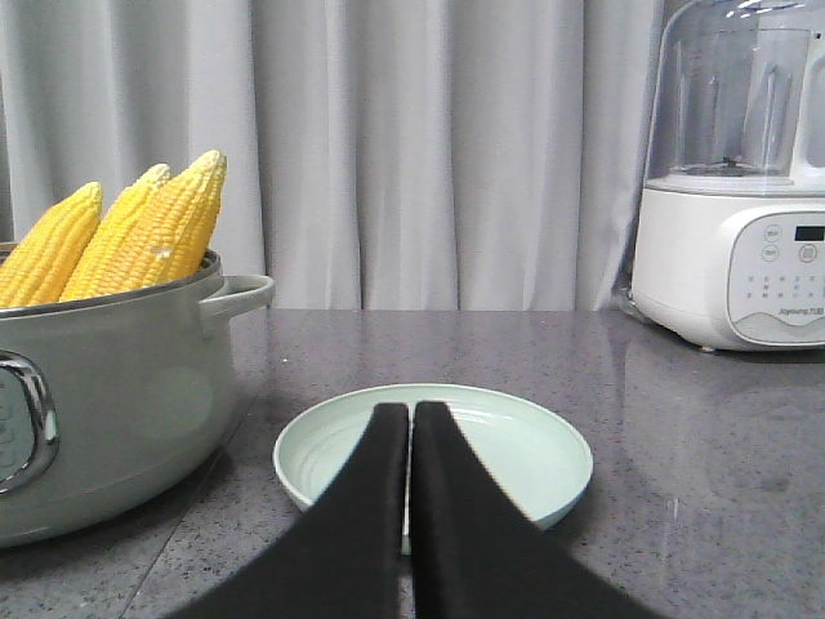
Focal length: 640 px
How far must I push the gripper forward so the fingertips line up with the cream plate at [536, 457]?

Close to 25.5 centimeters.

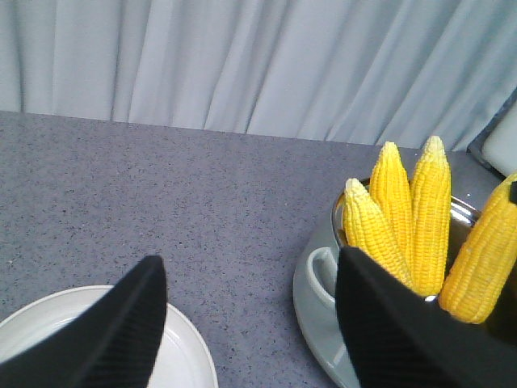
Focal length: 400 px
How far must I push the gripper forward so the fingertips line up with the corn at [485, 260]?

Close to 18.6 centimeters.

